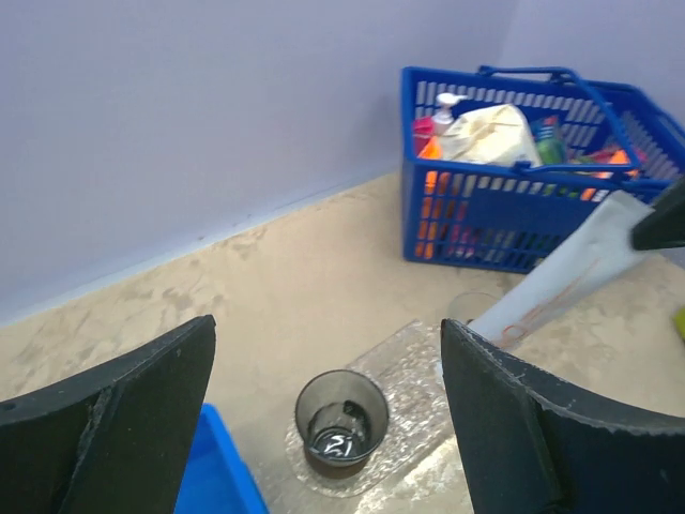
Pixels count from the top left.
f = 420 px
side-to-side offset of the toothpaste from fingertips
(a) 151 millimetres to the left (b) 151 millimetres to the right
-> (b)
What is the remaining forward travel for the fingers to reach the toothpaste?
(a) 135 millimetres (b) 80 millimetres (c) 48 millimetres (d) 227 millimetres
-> (b)
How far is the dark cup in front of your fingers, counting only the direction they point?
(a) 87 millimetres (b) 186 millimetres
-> (a)
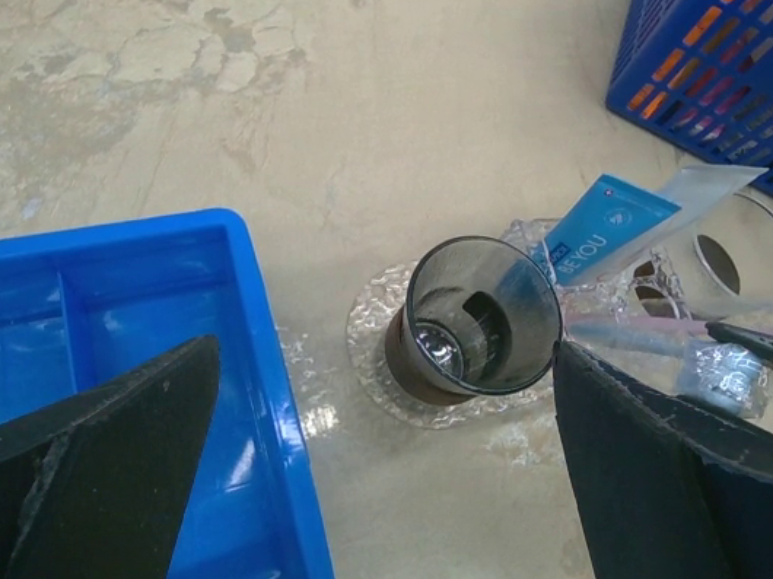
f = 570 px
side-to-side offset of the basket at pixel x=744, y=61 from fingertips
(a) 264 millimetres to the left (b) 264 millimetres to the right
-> (b)
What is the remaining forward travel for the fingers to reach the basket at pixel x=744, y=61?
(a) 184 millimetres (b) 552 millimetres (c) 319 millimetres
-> (c)
